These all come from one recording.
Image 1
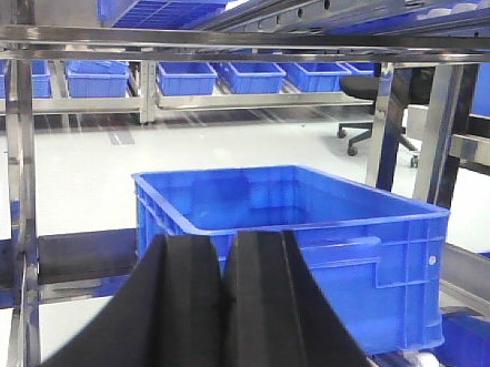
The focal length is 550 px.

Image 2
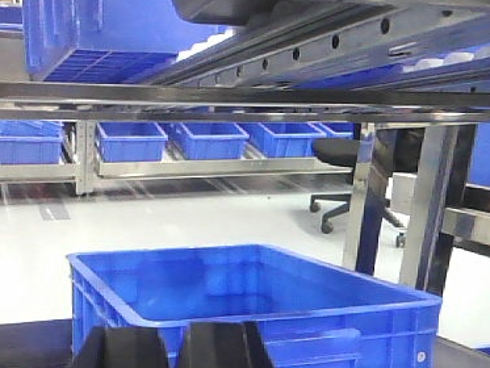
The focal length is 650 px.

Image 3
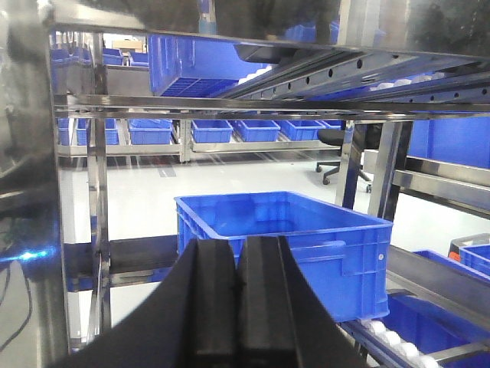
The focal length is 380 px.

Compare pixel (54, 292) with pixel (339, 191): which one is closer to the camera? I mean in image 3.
Pixel (54, 292), by the look of it.
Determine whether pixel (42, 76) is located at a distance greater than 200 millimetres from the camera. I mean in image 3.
No
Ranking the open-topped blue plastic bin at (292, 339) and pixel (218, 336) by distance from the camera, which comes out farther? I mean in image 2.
My answer is the open-topped blue plastic bin at (292, 339).
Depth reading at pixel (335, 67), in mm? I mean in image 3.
412 millimetres from the camera.
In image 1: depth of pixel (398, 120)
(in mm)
Depth: 1009 millimetres.
